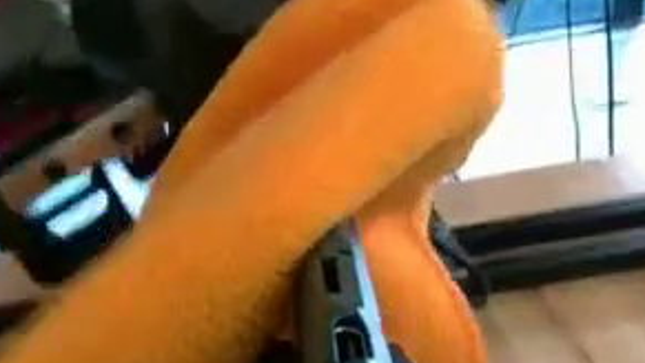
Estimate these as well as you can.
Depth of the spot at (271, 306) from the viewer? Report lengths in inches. About 4.1 inches
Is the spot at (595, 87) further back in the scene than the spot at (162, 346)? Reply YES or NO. YES
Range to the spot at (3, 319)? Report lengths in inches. About 22.2 inches
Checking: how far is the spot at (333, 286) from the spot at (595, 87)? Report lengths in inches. About 121.1 inches
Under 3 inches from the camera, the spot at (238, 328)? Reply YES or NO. NO
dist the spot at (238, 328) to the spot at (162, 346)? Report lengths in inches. About 0.4 inches
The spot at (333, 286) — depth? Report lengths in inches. About 3.8 inches
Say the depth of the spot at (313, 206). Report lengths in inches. About 4.3 inches
